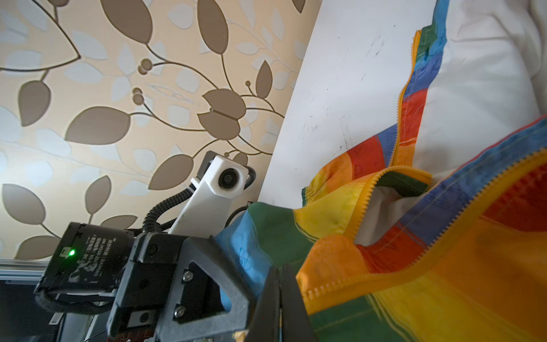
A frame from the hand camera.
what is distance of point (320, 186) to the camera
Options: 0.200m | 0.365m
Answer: 0.365m
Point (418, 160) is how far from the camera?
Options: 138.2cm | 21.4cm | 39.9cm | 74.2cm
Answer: 21.4cm
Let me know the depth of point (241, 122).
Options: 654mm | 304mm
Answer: 654mm
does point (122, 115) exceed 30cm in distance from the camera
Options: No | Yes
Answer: Yes
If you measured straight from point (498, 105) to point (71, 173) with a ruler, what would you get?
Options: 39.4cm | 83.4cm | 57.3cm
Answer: 83.4cm
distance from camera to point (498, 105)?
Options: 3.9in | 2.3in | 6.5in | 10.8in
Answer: 6.5in
